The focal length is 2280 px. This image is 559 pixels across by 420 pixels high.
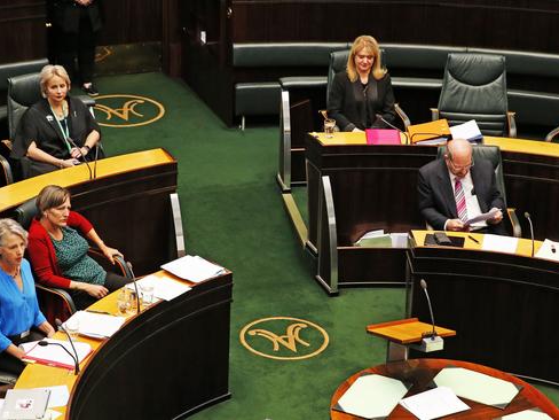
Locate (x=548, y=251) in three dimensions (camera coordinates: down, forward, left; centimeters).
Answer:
(24, 1333, -157)

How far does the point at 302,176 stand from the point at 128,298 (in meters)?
6.91

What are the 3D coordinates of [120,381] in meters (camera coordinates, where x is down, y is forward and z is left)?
(0.87, 11.57, 0.80)

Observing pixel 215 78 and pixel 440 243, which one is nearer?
pixel 440 243

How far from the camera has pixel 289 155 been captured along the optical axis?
1817 centimetres

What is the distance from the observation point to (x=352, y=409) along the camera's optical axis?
10902mm

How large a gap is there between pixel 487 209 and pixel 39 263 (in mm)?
3422

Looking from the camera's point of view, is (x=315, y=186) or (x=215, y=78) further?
(x=215, y=78)

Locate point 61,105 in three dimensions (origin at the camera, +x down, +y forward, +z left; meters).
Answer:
(-0.72, 15.75, 1.51)

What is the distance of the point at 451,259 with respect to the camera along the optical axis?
13408mm

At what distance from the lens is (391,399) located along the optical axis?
36.3ft

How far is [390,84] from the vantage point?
17.6 meters

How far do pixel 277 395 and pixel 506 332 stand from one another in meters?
1.46

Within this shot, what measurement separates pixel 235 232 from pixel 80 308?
395 cm

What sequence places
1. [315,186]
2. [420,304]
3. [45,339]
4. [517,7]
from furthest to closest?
[517,7]
[315,186]
[420,304]
[45,339]

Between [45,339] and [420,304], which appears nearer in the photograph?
[45,339]

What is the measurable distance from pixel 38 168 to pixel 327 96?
10.8 feet

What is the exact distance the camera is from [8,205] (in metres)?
13.2

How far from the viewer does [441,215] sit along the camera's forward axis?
14806mm

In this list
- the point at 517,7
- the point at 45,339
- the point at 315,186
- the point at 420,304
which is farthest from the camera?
the point at 517,7

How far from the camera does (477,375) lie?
1155cm

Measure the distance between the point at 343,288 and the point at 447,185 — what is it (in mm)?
1425

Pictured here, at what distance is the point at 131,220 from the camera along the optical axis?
48.3ft
